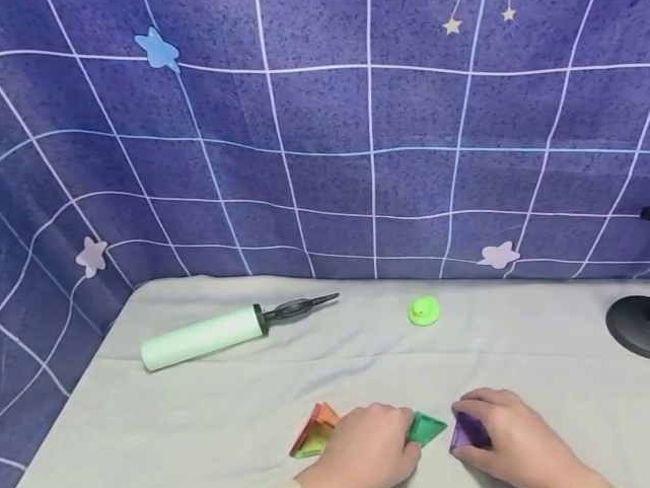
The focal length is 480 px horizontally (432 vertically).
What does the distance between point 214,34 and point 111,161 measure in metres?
0.28

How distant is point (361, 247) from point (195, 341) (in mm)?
271

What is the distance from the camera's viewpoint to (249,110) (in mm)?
524

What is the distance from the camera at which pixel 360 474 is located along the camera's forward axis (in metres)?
0.47

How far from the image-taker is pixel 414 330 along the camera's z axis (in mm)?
711

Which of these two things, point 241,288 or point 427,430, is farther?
point 241,288

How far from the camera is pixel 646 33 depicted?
0.43m

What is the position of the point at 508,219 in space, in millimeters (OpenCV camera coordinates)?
(251, -37, 635)

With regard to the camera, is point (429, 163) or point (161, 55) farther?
point (429, 163)

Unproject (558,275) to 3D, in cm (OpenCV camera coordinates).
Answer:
(36.2, 5.5, 71.8)

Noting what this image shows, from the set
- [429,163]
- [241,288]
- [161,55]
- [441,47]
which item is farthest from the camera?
[241,288]

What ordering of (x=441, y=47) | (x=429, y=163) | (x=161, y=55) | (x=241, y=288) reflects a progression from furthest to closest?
(x=241, y=288) > (x=429, y=163) > (x=161, y=55) > (x=441, y=47)

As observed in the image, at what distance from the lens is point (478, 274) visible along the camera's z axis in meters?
0.75

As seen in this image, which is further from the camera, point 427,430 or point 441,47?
point 427,430

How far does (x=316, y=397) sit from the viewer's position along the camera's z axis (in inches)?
25.56

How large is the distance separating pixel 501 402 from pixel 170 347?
0.44m

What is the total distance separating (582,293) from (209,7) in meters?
0.67

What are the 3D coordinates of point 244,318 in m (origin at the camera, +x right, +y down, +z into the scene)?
(-0.112, 0.117, 0.720)

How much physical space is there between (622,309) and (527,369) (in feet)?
0.61

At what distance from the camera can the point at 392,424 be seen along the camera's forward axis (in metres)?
0.52

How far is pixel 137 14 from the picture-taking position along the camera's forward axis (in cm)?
47.7

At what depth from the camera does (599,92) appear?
1.573ft

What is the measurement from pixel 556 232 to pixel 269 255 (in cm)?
42.9
